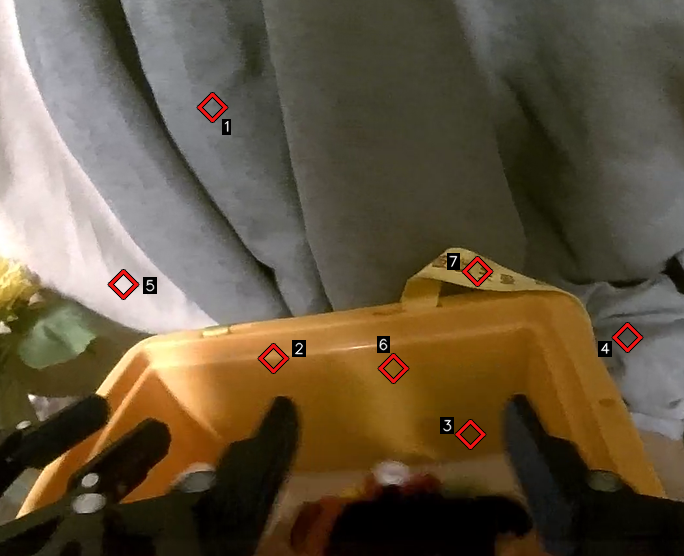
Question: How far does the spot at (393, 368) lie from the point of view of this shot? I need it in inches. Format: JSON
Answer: {"result_in": 8.9}

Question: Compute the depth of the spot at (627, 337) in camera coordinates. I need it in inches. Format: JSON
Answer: {"result_in": 9.1}

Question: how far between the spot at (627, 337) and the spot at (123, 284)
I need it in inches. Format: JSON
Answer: {"result_in": 17.4}

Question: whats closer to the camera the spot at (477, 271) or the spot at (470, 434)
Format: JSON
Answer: {"result": "spot at (477, 271)"}

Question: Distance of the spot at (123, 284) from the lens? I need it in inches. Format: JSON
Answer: {"result_in": 14.2}

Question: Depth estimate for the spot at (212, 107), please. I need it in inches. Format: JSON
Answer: {"result_in": 8.7}

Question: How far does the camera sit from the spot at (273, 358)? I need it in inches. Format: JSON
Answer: {"result_in": 9.5}

